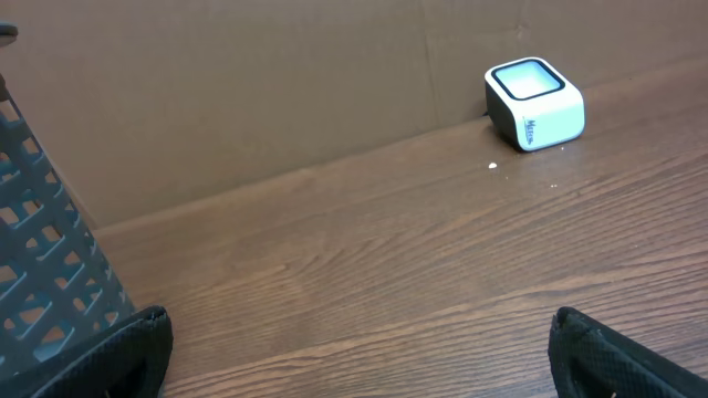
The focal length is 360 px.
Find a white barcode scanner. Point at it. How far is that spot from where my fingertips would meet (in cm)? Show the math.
Where the fingertips would meet: at (352, 327), depth: about 9.5 cm
White barcode scanner: at (534, 100), depth: about 45.2 cm
Forward = object depth - fingertip depth = 45.2 - 9.5 = 35.7 cm
Right of the fingertips: about 22.7 cm
Down from the fingertips: about -16.1 cm
Total distance = sqrt(forward^2 + right^2 + down^2) = sqrt(35.7^2 + 22.7^2 + (-16.1)^2) = 45.3 cm
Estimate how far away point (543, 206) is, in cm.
37.4
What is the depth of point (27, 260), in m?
0.20
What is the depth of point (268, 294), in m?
0.37
